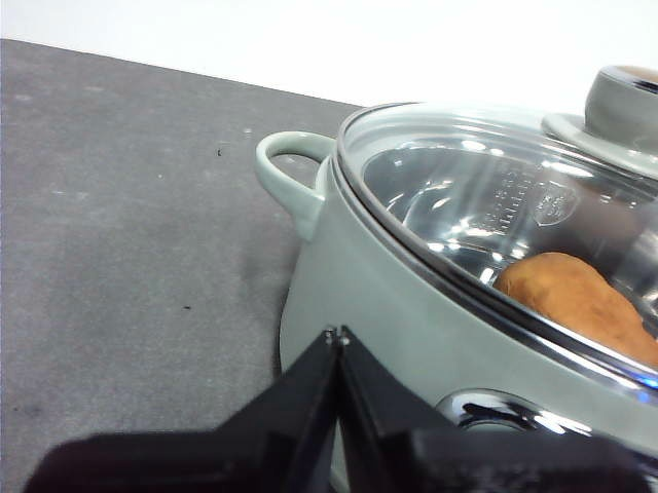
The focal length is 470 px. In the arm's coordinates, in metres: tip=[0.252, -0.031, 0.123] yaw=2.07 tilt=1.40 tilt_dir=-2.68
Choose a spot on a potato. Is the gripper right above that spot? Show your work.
Potato: at (582, 303)
Spot straight below the gripper: below the picture
Error right in the picture ≈ 0.115 m
Error up in the picture ≈ 0.067 m
Picture right, in the arm's axes = (cos(yaw), sin(yaw)) = (cos(2.07), sin(2.07)) = (-0.479, 0.878)
Picture up, in the arm's axes = (-sin(yaw), cos(yaw)) = (-0.878, -0.479)
Move = error right * picture right + error up * picture up = 0.115 * (-0.479, 0.878) + 0.067 * (-0.878, -0.479) = (-0.114, 0.069) m
New position = tip + move = (0.252, -0.031) + (-0.114, 0.069) = (0.138, 0.038) m
Length of the move = sqrt((-0.114)^2 + 0.069^2) = 0.133 m
Lined up (within 0.02 m)? 0.133 >= 0.02, so no
